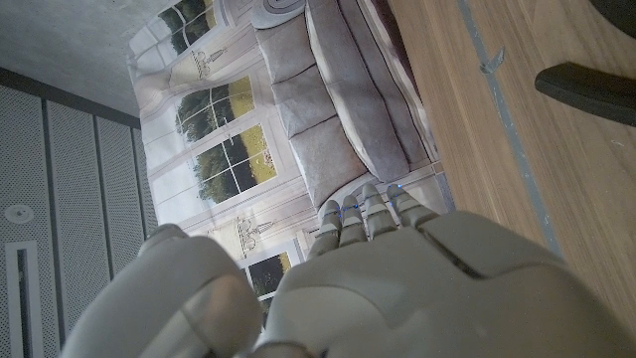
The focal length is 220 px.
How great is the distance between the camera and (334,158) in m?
0.591

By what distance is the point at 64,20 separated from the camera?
0.882 metres

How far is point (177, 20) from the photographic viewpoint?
2.615ft

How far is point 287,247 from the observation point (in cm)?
60.7

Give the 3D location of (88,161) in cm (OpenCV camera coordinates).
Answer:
(-120.7, -11.7, 118.8)

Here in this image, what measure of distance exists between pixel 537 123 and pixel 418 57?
336mm

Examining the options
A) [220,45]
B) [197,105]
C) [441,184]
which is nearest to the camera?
[441,184]

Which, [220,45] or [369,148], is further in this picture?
[220,45]

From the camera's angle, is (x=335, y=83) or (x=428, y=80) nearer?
(x=428, y=80)

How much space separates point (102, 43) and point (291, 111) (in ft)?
3.407

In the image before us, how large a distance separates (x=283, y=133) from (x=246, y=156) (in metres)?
0.127

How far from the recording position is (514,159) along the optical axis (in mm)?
282

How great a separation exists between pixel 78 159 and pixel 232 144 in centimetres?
109.5

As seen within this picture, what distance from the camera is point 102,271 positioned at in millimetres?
1122

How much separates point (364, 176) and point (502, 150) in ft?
0.992

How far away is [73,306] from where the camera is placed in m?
1.001

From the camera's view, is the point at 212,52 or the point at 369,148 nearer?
the point at 369,148

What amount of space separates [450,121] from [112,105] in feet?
5.876

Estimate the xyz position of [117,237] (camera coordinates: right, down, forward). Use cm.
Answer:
(-107.2, 26.0, 121.1)

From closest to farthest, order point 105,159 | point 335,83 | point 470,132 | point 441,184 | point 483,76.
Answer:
point 483,76 < point 470,132 < point 441,184 < point 335,83 < point 105,159

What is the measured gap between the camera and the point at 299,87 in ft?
2.155

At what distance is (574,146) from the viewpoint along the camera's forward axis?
197 mm

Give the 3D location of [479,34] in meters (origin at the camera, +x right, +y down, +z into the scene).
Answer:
(0.211, -0.176, 0.281)
